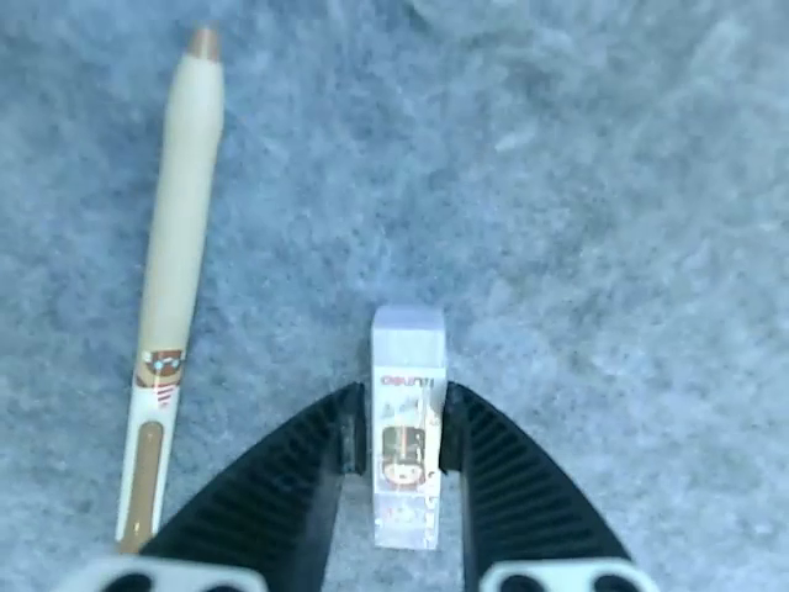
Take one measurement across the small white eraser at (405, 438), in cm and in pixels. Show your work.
True span ≈ 5.8 cm
Edges: (401, 548), (411, 306)
Apparent span = √((411 - 401)² + (548 - 306)²) = 242 px
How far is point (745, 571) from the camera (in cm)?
15.8
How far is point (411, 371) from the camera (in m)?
0.117
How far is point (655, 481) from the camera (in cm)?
14.7
